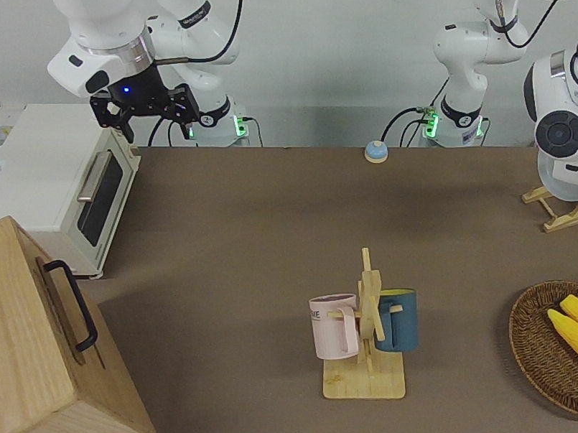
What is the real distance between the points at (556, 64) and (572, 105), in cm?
7.5
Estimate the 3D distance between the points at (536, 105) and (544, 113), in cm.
4.0
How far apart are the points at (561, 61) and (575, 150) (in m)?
0.142
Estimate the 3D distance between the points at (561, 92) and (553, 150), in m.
0.088
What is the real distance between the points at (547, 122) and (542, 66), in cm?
10.1
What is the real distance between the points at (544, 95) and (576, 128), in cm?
7.7
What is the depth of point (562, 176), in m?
0.810
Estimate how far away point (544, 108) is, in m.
0.681
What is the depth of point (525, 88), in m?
0.730
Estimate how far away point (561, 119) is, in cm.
65.6
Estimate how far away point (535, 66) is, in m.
0.709
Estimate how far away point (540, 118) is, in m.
0.680
